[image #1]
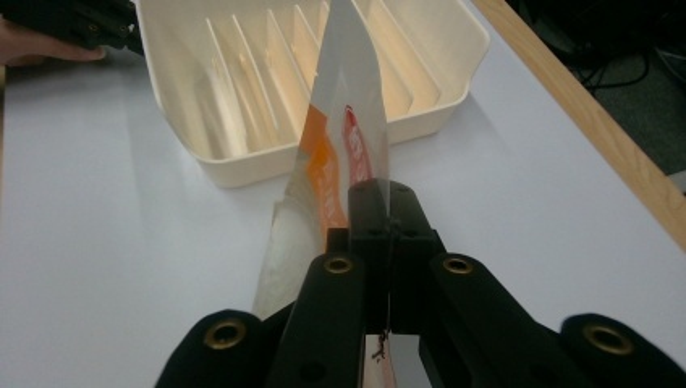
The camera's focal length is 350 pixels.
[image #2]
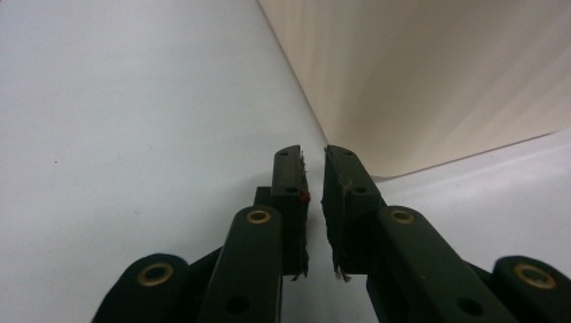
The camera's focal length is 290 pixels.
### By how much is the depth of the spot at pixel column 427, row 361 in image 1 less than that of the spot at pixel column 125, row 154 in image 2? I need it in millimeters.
56

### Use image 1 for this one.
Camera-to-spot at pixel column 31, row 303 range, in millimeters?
224

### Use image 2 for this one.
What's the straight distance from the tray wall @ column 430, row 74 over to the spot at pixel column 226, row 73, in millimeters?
118

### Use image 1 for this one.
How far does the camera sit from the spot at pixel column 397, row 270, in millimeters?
81

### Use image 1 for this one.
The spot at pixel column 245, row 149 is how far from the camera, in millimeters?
293

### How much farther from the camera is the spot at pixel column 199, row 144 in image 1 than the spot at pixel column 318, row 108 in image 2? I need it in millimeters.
151

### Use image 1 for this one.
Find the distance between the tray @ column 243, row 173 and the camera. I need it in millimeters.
252

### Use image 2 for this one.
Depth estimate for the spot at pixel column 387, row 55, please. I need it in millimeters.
75

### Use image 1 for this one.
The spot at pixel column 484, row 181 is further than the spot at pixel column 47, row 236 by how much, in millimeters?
64

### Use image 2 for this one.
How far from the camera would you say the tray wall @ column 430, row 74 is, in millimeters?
74

